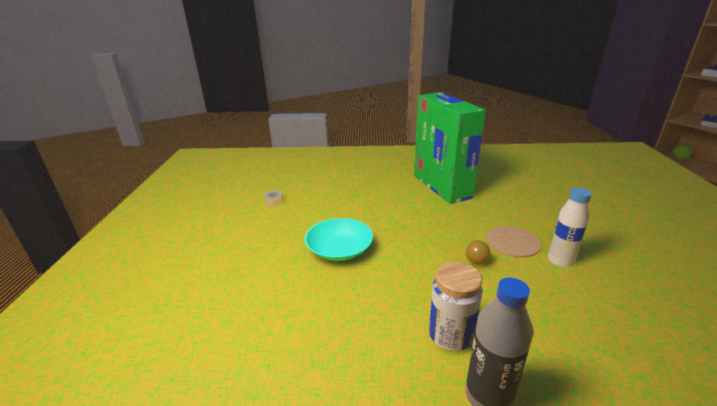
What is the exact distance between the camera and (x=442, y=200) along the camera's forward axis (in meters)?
0.890

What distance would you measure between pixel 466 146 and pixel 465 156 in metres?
0.021

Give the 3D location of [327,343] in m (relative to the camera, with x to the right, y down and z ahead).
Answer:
(-0.043, 0.198, 0.548)

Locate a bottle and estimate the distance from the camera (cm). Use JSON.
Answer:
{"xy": [500, 347], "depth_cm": 39.7}

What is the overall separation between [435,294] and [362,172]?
0.569 metres

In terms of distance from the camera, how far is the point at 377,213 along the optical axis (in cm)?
84.6

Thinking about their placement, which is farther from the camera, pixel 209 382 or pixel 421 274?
pixel 421 274

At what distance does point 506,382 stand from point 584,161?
839 mm

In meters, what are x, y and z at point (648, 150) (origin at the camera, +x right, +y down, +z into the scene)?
(0.824, -0.148, 1.105)

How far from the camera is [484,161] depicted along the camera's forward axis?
107.1cm

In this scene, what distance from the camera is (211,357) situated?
53.2 centimetres

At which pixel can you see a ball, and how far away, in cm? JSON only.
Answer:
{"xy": [478, 252], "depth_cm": 66.5}

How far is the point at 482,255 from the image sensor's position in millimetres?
664

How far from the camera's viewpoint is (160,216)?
0.857m

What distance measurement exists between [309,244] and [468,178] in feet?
1.271

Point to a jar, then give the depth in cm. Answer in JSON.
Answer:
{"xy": [455, 305], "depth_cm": 48.5}

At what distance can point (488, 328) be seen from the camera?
403 millimetres

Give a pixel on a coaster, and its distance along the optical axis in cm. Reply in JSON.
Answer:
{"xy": [513, 241], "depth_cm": 74.0}

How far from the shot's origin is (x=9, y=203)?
4.844 ft

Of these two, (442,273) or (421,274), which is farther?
(421,274)

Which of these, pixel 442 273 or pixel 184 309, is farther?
pixel 184 309
